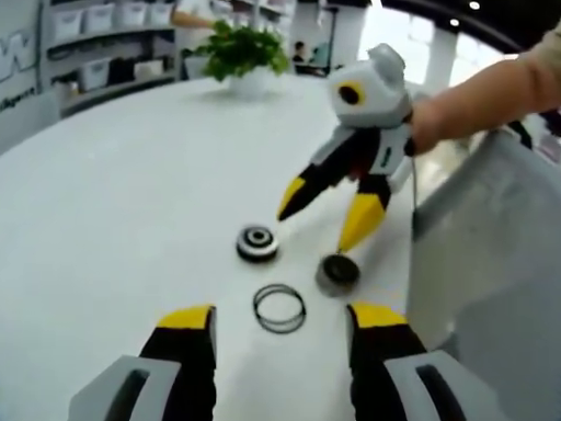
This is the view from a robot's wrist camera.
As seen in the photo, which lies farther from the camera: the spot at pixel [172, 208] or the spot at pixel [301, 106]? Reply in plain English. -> My answer is the spot at pixel [301, 106].
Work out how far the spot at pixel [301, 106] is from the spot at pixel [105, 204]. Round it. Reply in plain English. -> Looks like 68 centimeters.
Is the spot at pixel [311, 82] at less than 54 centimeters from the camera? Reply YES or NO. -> NO
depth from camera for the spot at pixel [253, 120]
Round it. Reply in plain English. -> Roughly 58 centimeters from the viewpoint.
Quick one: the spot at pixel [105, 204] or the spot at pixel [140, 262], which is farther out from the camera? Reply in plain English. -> The spot at pixel [105, 204], by depth.
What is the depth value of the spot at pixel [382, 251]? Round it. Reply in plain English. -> The camera is 26 centimeters from the spot at pixel [382, 251].
